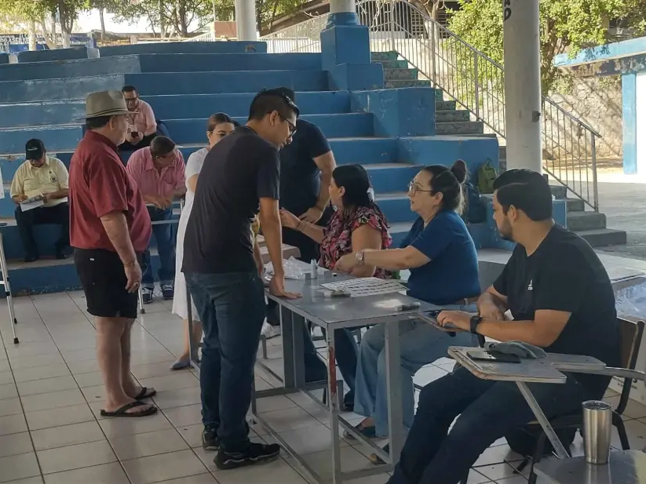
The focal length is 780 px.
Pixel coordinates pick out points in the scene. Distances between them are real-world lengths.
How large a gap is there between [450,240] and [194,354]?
7.02ft

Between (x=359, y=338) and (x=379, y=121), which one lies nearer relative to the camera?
(x=359, y=338)

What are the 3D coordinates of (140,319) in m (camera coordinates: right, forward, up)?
(-1.48, 6.34, -0.63)

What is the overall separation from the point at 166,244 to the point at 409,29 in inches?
295

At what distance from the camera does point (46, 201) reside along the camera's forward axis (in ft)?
25.6

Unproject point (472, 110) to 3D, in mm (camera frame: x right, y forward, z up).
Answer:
(2133, 11133, 1886)

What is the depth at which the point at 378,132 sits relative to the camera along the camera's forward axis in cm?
1019

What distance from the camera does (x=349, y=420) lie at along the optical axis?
3.93 meters

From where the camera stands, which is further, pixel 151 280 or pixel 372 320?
pixel 151 280

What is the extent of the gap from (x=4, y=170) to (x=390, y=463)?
23.2 ft

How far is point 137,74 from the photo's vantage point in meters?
10.5

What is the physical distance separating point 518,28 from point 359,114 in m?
2.96

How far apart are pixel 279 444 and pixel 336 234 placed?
3.64 ft

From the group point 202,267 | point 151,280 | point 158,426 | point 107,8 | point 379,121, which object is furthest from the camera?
point 107,8

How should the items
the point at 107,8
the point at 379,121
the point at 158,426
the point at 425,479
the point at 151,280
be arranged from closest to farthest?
the point at 425,479, the point at 158,426, the point at 151,280, the point at 379,121, the point at 107,8

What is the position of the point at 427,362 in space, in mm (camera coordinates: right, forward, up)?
(446, 3322, -513)

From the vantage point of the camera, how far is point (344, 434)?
3.75 m

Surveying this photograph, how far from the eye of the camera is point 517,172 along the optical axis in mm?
2793

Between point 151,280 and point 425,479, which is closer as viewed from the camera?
point 425,479

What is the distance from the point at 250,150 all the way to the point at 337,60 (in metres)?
8.17

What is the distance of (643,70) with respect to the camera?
17.0m

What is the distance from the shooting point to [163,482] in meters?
3.34

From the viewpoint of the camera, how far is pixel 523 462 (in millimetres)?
3322
